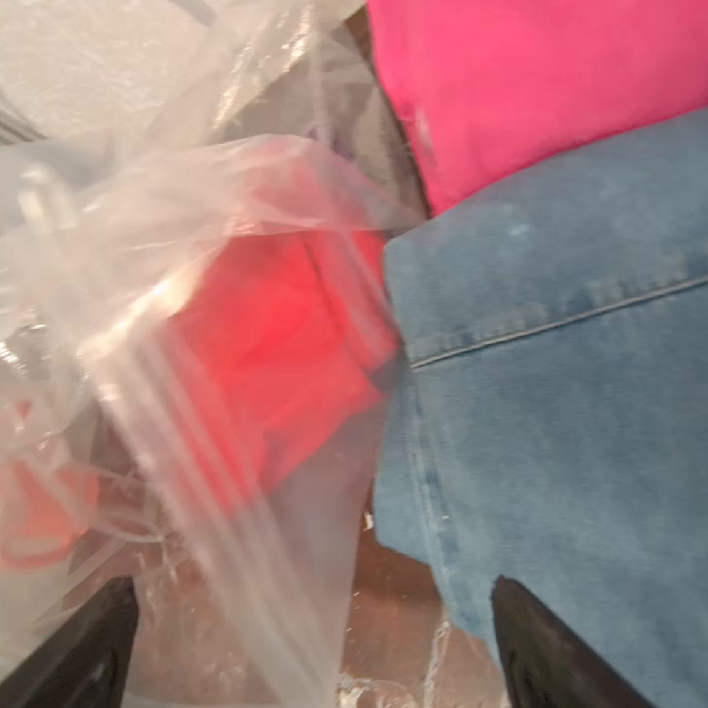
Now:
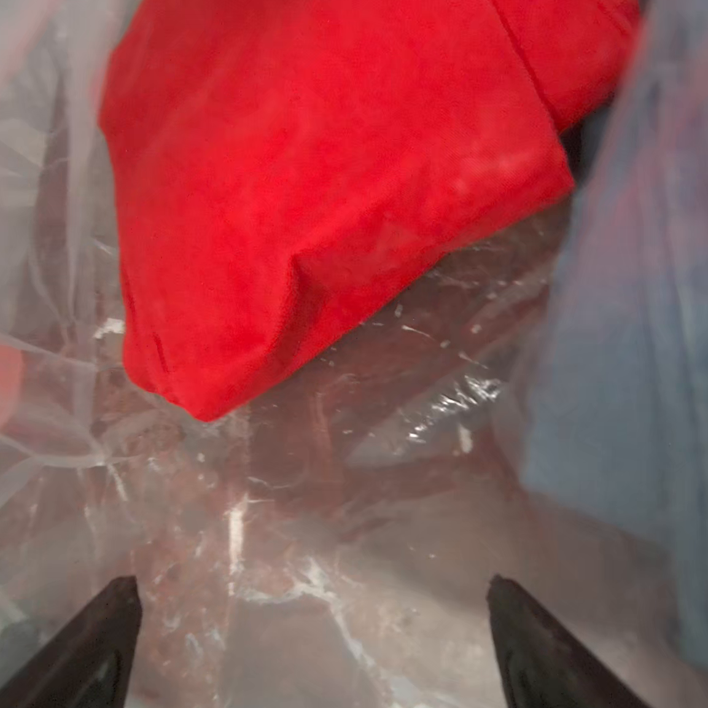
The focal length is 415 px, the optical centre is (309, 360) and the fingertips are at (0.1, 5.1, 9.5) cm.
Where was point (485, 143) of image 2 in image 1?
[340, 380]
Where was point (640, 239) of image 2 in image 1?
[403, 423]
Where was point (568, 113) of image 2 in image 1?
[370, 369]
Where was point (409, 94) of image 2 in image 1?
[309, 353]
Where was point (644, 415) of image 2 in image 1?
[411, 504]
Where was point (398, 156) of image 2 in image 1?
[307, 382]
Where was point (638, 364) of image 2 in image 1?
[406, 480]
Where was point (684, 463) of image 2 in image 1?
[424, 524]
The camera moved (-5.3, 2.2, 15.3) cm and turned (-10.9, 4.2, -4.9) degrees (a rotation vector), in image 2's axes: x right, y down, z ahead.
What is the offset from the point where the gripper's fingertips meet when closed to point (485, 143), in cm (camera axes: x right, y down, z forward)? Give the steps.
Match in image 1: (340, 380)
Lens distortion: small
Corrected for the turn = (340, 380) rotated by (10.9, -4.2, 4.9) degrees = (311, 302)
Parallax in x = 311 - 485 = -174 px
Pixels from centre = 311 - 309 = 2 px
Depth = (focal length * move right - pixels from centre * move ahead) / parallax = (415 * (-5.3) - 2 * 15.3) / (-174) = (-2199.5 - 30.6) / (-174) = -2230.1 / (-174) = 12.8 cm
Right of the camera ≈ 5.5 cm
Down from the camera ≈ -6.2 cm
From the fingertips = (right, down, depth) - fingertips = (5.5, -6.2, 12.8) - (0.1, 5.1, 9.5) = (5.4, -11.3, 3.3) cm
Between the fingers? no
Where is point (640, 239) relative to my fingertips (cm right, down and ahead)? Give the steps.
Match in image 1: (403, 423)
Lens distortion: small
Corrected for the turn = (403, 423) rotated by (10.9, -4.2, 4.9) degrees = (368, 350)
Parallax in x = 368 - 640 = -272 px
Pixels from centre = 368 - 309 = 59 px
Depth = (focal length * move right - pixels from centre * move ahead) / parallax = (415 * (-5.3) - 59 * 15.3) / (-272) = (-2199.5 - 902.7) / (-272) = -3102.2 / (-272) = 11.4 cm
Right of the camera ≈ 9.2 cm
Down from the camera ≈ -3.1 cm
From the fingertips = (right, down, depth) - fingertips = (9.2, -3.1, 11.4) - (0.1, 5.1, 9.5) = (9.1, -8.2, 1.9) cm
Between the fingers? no
